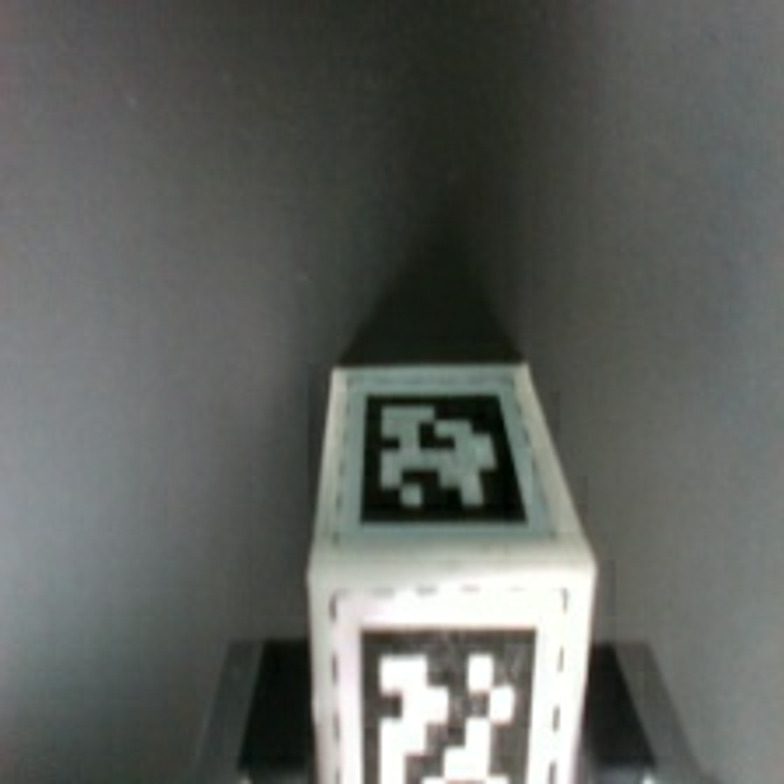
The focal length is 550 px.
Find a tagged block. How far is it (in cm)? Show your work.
Position in the image: (453, 572)
Edges: (309, 574), (593, 574)
Apparent span = 593 - 309 = 284 px
Physical span ≈ 3.0 cm
Distance = focal length · physical span / apparent span = 550 · 3.0 / 284 = 5.8 cm
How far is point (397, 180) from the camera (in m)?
0.079
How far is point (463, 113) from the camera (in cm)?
7.7
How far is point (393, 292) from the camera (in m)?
0.083
